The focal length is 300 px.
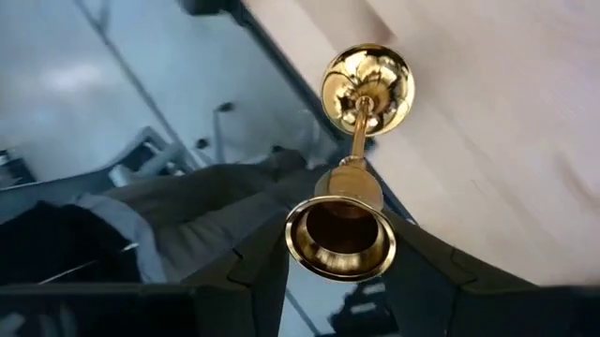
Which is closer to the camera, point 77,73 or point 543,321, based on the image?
point 543,321

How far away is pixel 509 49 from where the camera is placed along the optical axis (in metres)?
0.199

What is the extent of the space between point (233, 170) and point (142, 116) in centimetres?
151.8

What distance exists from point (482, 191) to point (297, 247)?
214mm

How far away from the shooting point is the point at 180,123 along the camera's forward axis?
1937 mm

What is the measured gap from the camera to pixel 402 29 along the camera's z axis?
23.3 centimetres

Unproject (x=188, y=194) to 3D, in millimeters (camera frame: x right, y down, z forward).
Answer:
(-321, 66, 863)

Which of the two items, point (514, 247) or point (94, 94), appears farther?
point (94, 94)

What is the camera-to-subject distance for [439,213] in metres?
0.281

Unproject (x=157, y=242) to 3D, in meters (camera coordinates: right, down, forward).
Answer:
(-0.331, 0.165, 0.692)

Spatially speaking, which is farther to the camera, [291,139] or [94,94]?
[94,94]

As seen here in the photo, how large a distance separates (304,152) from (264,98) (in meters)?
0.310

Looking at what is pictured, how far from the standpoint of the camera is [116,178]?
1085mm

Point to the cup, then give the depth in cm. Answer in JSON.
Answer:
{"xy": [339, 235], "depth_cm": 10.2}

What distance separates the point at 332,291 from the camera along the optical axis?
189.5 centimetres

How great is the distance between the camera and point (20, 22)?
279.5 centimetres

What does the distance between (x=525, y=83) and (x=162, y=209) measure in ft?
2.532

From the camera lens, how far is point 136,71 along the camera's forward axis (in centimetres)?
200.8
